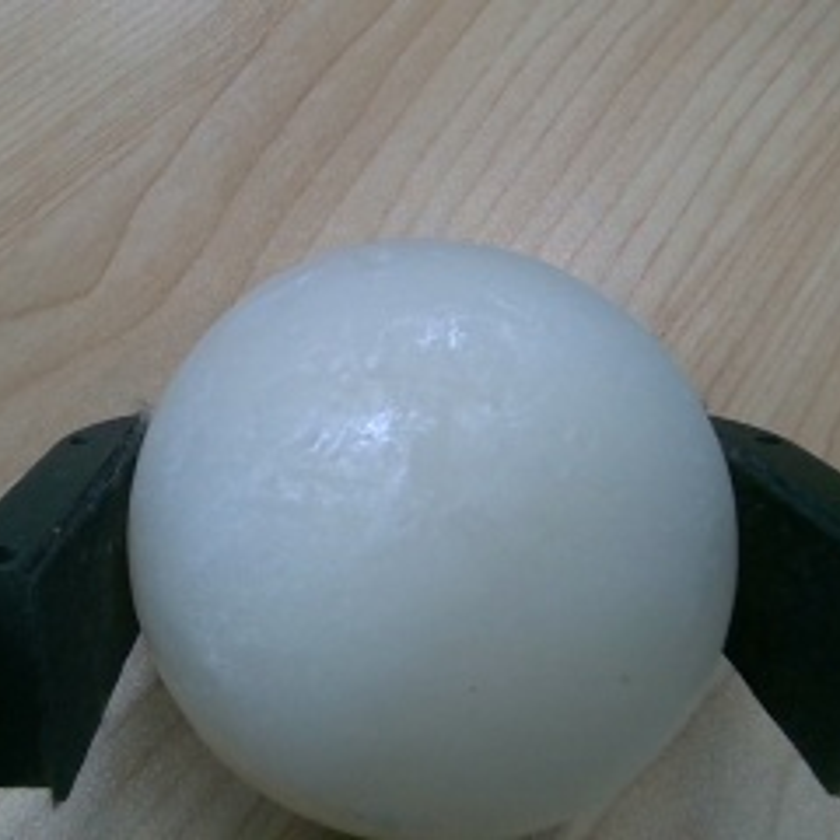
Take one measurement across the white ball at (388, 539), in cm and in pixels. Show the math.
Physical size ≈ 5.8 cm
Edges: (131, 539), (733, 539)
Size in pixels = 733 - 131 = 602 px
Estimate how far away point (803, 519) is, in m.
0.073
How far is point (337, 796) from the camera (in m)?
0.065
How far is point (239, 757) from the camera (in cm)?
6.8
